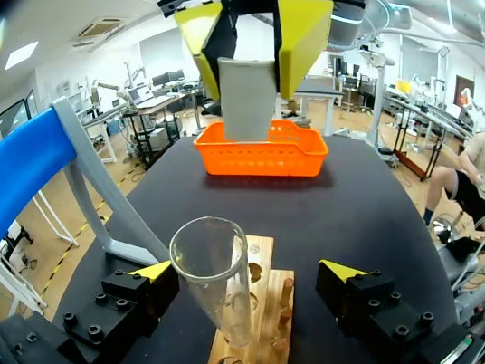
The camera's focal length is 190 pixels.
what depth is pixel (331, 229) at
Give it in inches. About 11.6 in
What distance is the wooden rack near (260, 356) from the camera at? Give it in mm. About 138 mm
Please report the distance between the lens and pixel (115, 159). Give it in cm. About 251.7 cm
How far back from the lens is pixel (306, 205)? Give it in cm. About 34.8 cm
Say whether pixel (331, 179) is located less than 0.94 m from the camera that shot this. Yes
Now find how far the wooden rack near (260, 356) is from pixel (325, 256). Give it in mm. About 172 mm
